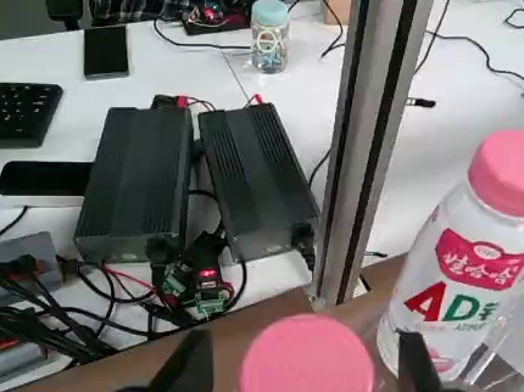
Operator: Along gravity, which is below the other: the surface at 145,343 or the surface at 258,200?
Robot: The surface at 145,343 is lower.
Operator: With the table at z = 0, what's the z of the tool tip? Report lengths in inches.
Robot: The tips are 14.5 inches up.
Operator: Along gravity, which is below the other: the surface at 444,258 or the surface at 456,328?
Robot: It's the surface at 456,328.
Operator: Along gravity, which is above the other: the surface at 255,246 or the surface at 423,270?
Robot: The surface at 423,270 is higher.
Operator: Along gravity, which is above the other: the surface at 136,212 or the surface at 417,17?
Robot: The surface at 417,17 is higher.
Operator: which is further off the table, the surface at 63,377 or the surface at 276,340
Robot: The surface at 276,340 is higher.
